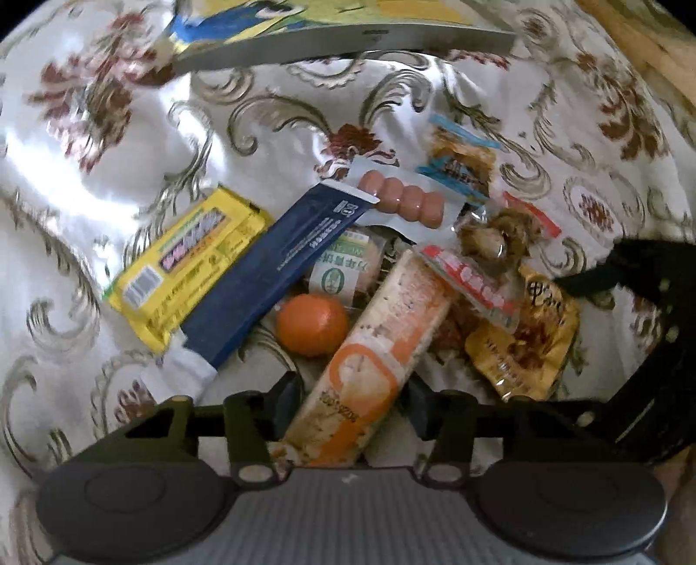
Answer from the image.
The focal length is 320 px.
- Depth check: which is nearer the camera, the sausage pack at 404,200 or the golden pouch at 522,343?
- The golden pouch
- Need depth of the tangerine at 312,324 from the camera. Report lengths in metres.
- 0.158 m
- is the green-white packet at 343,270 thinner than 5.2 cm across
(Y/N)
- Y
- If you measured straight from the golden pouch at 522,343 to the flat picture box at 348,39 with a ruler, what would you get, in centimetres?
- 27.0 cm
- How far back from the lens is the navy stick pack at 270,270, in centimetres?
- 17.0 cm
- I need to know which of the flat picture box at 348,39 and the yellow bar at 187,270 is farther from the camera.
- The flat picture box
